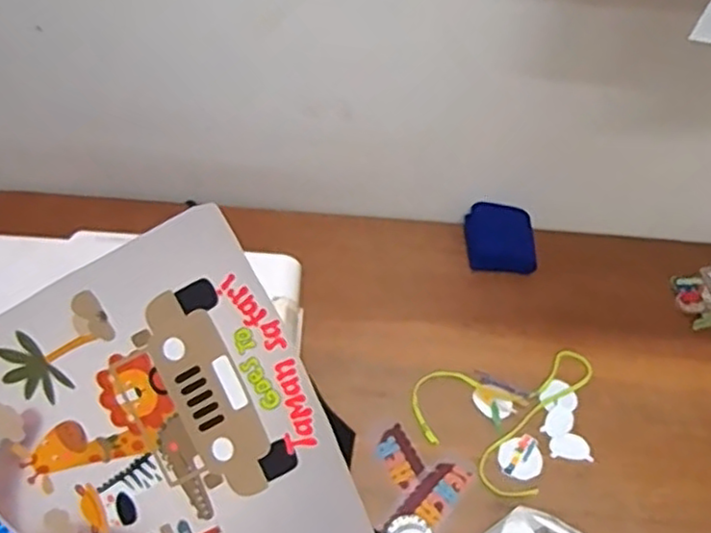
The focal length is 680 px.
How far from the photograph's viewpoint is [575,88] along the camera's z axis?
1.02m

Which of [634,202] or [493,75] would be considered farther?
[634,202]

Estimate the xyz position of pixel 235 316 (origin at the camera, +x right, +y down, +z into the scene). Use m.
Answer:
(-0.055, 0.023, 0.307)

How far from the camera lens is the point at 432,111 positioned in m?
1.05

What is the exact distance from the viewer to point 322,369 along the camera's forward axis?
3.170 ft

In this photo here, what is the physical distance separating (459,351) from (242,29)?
552mm

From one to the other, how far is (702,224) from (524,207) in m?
0.31

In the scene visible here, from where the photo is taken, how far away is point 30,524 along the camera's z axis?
33.9 centimetres

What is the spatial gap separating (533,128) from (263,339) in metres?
0.86

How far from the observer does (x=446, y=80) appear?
102.0 cm

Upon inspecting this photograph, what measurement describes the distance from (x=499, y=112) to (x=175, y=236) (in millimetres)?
835

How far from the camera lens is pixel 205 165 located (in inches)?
42.50

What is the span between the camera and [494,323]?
1.05 meters

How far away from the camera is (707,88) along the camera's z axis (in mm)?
978

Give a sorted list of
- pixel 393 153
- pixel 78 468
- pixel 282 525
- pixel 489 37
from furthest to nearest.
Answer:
pixel 393 153 → pixel 489 37 → pixel 78 468 → pixel 282 525

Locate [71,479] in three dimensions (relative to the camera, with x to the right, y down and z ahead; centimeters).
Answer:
(-14.2, 10.6, 33.3)

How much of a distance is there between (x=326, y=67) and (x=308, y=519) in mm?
799

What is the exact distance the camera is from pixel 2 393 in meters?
0.32

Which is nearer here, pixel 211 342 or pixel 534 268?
pixel 211 342

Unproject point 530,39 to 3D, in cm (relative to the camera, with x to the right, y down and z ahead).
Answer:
(25.0, -32.3, 97.9)

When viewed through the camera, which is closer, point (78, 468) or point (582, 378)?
point (78, 468)

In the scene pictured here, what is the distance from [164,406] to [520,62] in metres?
0.84

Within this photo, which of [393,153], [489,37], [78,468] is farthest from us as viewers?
[393,153]
